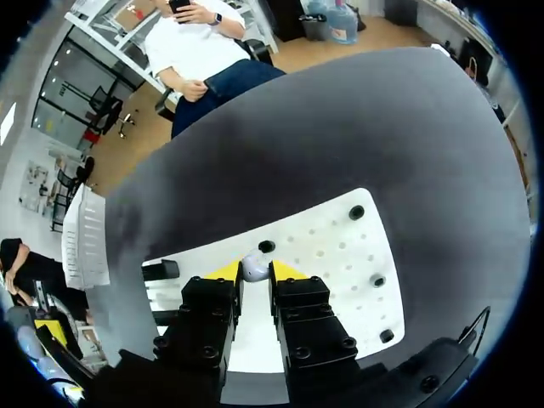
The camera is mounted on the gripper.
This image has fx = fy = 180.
> Give the depth of pixel 337,77 relative to the camera. Report lengths in cm. Tell me briefly.
Somewhere near 17.9 cm.
> Give the depth of pixel 269,178 relative to the camera. Report lengths in cm. Tell me briefly.
Somewhere near 17.9 cm.
> Give the depth of pixel 173,280 relative to the camera. Report lengths in cm. Tell me briefly.
Somewhere near 18.5 cm.
> Give the depth of pixel 265,152 relative to the camera. Report lengths in cm. Tell me briefly.
Somewhere near 18.8 cm.
> Give the depth of pixel 184,90 relative to the camera. Report lengths in cm. Tell me briefly.
Somewhere near 60.1 cm.
> Give the depth of pixel 289,165 relative to the camera. Report lengths in cm. Tell me briefly.
Somewhere near 17.4 cm.
